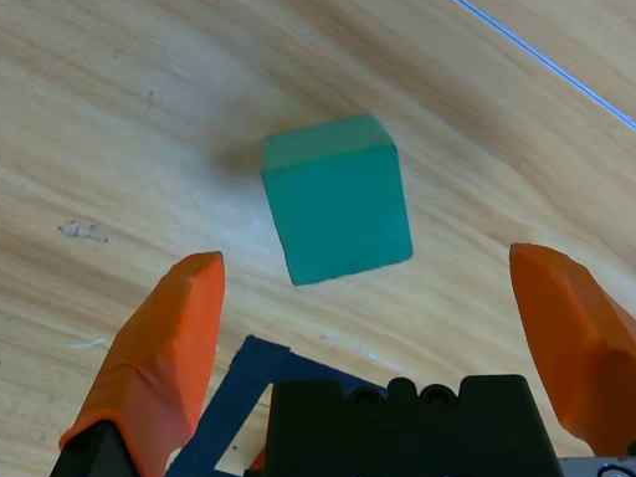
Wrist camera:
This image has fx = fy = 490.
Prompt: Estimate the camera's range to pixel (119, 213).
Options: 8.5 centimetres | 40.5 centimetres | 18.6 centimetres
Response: 18.6 centimetres

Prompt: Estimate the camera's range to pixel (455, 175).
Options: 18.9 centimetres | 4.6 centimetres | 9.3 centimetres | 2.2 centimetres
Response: 18.9 centimetres

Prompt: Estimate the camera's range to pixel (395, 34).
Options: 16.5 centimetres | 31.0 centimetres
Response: 16.5 centimetres

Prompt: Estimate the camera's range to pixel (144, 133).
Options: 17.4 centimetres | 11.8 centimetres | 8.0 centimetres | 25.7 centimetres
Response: 17.4 centimetres

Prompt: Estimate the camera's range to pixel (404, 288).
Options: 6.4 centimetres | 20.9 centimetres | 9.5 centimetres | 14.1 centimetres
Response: 20.9 centimetres

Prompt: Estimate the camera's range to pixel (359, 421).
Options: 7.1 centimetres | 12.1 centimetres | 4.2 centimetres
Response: 7.1 centimetres

